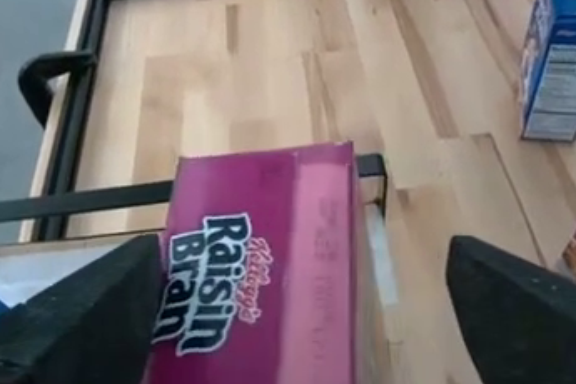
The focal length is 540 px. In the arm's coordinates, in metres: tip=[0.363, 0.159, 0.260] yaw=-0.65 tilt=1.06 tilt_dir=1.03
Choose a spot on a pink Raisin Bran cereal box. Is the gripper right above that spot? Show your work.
Pink Raisin Bran cereal box: pixel (252, 294)
Going straight down, the gripper lands at: (307, 258)
Offset right in the picture ≈ -0.010 m
Offset up in the picture ≈ -0.010 m
Picture right, in the arm's axes = (cos(yaw), sin(yaw)) = (cos(-0.65), sin(-0.65)) = (0.796, -0.605)
Picture up, in the arm's axes = (-sin(yaw), cos(yaw)) = (0.605, 0.796)
Move = offset right × picture right + offset up × picture up = -0.010 × (0.796, -0.605) + (-0.010) × (0.605, 0.796) = (-0.014, -0.002) m
Target = tip + move = (0.363, 0.159) + (-0.014, -0.002) = (0.349, 0.157) m
Distance to move = √((-0.014)² + (-0.002)²) = 0.014 m
Lined up (within 0.02 m)? 0.014 < 0.02, so yes
